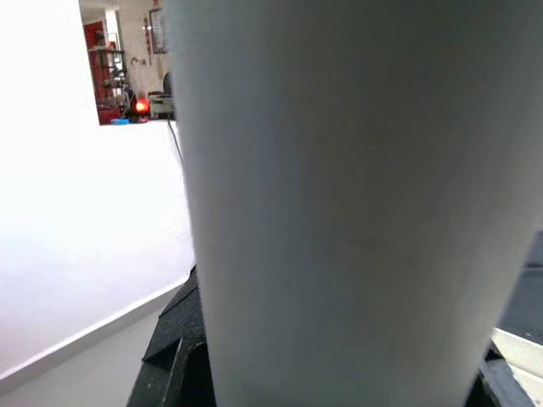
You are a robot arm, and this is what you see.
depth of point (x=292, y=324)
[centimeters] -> 5.5 centimetres
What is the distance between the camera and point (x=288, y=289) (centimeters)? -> 5.3 centimetres
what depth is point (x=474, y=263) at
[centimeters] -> 5.1 centimetres
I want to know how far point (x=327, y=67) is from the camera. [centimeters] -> 4.4 centimetres
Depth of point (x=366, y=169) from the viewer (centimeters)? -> 4.6 centimetres
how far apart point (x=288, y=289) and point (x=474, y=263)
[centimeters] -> 2.8 centimetres
